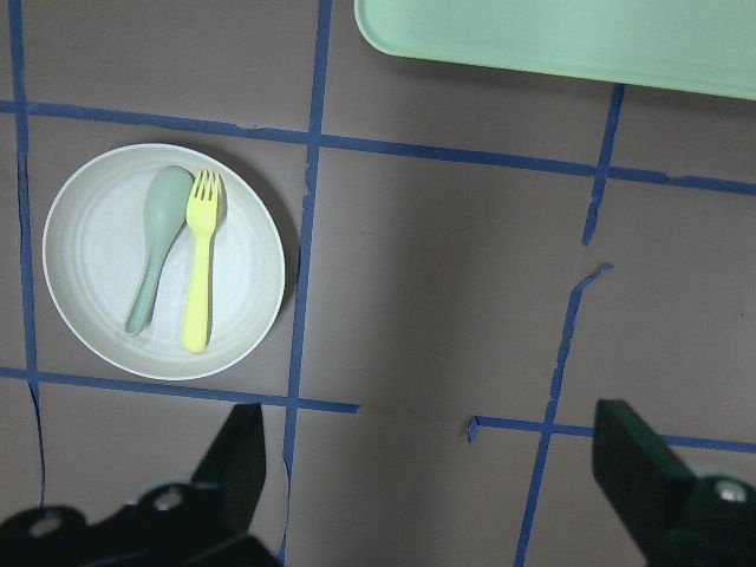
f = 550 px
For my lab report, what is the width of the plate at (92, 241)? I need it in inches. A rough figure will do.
Around 8 in, I'd say.

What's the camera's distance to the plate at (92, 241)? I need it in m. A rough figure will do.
I'd estimate 0.47 m.

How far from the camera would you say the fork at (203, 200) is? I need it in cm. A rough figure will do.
About 44 cm.

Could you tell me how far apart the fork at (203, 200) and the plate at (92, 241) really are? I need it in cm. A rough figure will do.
Straight line: 11 cm.

